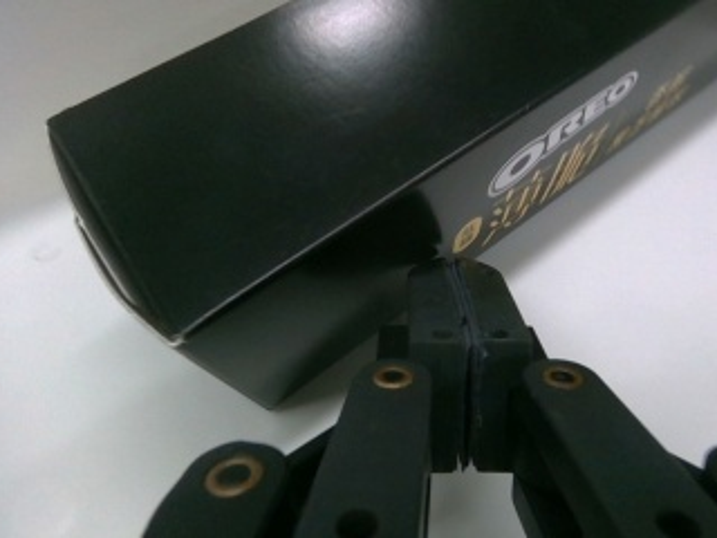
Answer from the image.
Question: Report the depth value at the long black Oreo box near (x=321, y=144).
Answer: 2.8 in

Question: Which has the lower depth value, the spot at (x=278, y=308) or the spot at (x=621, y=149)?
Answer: The spot at (x=278, y=308)

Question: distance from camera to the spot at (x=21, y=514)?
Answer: 4.4 in

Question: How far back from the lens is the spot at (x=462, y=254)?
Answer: 4.1 in

